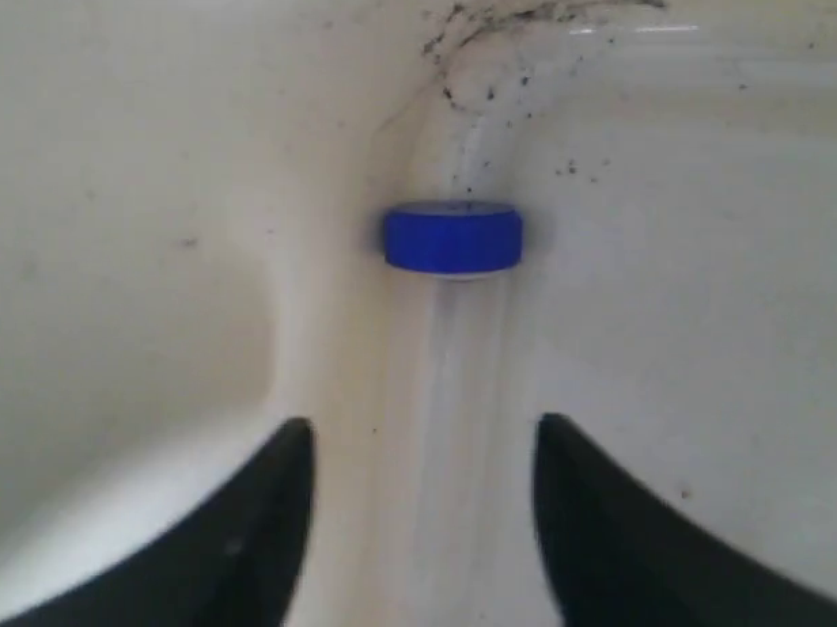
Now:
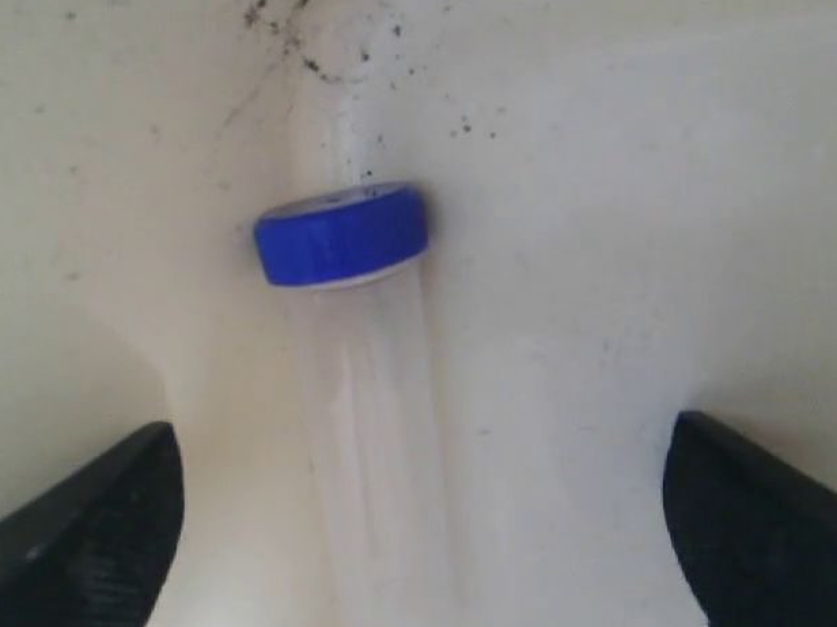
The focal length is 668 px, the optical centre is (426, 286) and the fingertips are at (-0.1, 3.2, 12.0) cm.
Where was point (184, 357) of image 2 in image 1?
[306, 319]
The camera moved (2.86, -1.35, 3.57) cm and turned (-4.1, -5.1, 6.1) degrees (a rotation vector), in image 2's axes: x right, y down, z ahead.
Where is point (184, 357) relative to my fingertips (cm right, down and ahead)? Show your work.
In image 1: (306, 319)
Lens distortion: small
Corrected for the turn = (306, 319) rotated by (4.1, 5.1, -6.1) degrees = (368, 280)
Disparity in x = 368 - 184 = 184 px
Pixels from centre = 368 - 426 = -58 px
Depth = (focal length · move right - pixels from centre · move ahead) / disparity = (668 · 2.86 - (-58) · 3.57) / 184 = (1910.48 - (-207.06)) / 184 = 2117.54 / 184 = 11.5 cm
Right of the camera = (x - centre x) · depth / focal length = (184 - 426) · 11.5 / 668 = -4.2 cm
Down from the camera = (y - centre y) · depth / focal length = (357 - 286) · 11.5 / 668 = 1.2 cm
Offset = (right, down, depth) - fingertips = (-4.2, 1.2, 11.5) - (-0.1, 3.2, 12.0) = (-4.1, -2.0, -0.5) cm
If I closed now, would that point be between the fingertips? no
